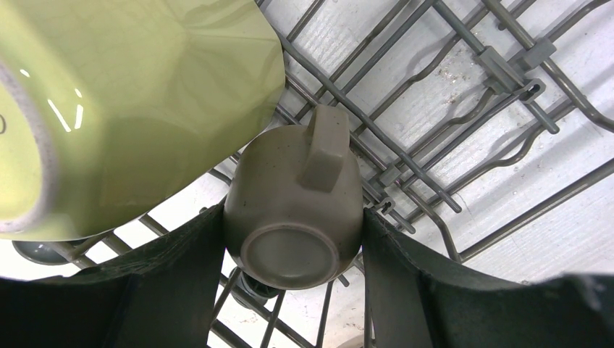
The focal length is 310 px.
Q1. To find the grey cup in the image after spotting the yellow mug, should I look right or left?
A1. right

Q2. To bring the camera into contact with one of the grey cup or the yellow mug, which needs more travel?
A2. the grey cup

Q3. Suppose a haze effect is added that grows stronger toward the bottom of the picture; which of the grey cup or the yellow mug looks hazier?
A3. the grey cup

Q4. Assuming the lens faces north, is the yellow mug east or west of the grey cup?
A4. west

